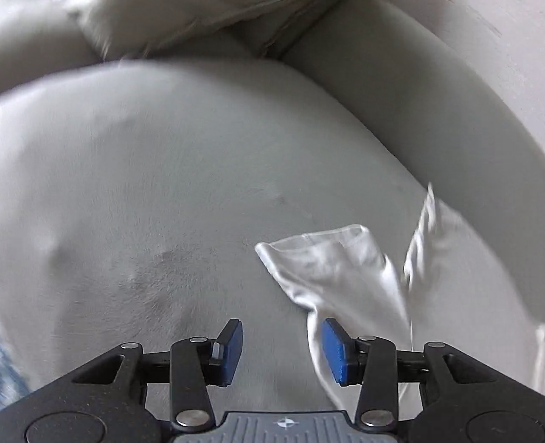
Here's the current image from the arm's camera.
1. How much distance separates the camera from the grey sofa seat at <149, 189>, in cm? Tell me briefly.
About 20.8cm from the camera.
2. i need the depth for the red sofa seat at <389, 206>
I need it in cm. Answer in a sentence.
This image doesn't seem to have a red sofa seat in it.
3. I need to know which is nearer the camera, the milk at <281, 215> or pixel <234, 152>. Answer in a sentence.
No milk in view, so I can't say.
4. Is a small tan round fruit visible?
no
